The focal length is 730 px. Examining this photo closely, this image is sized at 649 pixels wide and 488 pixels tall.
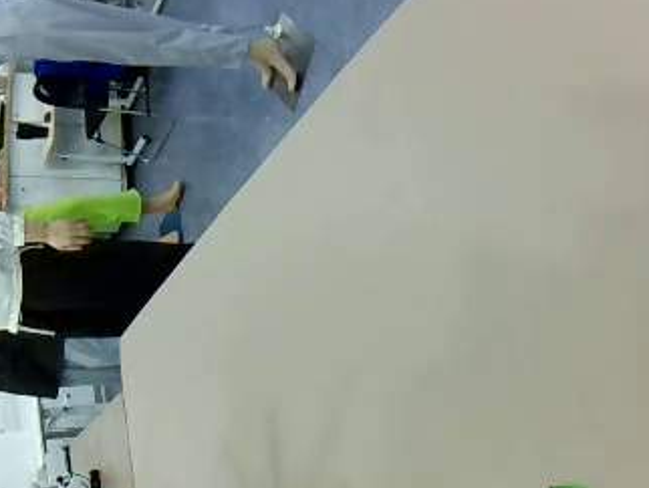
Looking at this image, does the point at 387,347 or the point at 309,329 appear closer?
the point at 387,347

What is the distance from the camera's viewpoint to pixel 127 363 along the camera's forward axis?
120.7 centimetres

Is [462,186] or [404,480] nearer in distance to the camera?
[462,186]

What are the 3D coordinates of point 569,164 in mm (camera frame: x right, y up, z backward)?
(135, 46, -391)

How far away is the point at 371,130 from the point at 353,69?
62 mm

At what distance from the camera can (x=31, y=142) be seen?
14.452 ft

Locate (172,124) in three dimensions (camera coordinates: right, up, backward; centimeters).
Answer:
(-85.9, 68.8, -406.2)

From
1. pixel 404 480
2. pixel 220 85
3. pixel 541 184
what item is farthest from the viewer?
pixel 220 85

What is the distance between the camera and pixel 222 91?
338.1 cm

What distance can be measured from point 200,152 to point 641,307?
339.1cm

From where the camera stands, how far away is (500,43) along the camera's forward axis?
0.442m

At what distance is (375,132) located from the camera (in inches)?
22.26

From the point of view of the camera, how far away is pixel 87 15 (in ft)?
7.986

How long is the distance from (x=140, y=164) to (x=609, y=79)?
14.624 feet

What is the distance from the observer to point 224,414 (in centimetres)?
81.4

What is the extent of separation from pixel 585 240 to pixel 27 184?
176.15 inches

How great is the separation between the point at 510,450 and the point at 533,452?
0.77 inches

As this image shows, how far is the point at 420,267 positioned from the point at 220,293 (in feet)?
1.232

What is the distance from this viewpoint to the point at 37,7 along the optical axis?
7.763 ft

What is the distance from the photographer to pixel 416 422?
50.4cm

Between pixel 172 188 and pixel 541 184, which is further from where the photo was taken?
pixel 172 188

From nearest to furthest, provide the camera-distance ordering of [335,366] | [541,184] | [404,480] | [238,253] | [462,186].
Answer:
1. [541,184]
2. [462,186]
3. [404,480]
4. [335,366]
5. [238,253]

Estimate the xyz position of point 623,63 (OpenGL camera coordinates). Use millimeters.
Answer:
(156, 98, -358)
